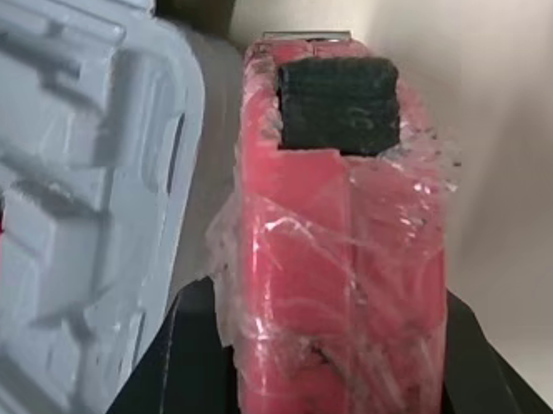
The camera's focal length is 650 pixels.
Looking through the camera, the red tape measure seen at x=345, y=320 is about 58mm away.
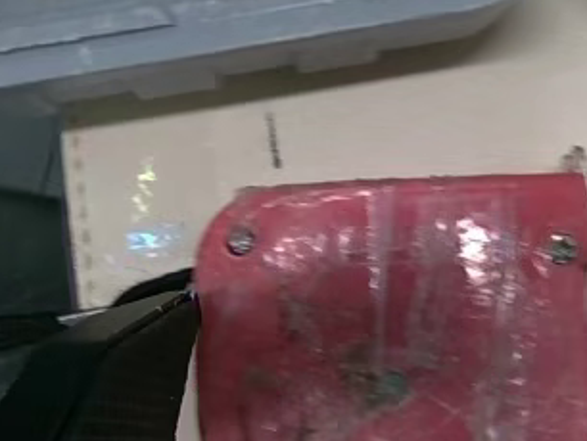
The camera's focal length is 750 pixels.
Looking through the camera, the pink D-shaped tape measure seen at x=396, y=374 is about 97mm away.
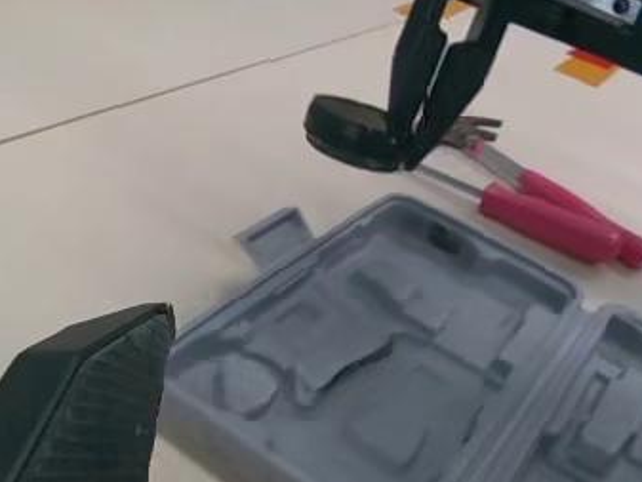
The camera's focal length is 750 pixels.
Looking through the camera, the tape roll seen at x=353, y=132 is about 312mm away.
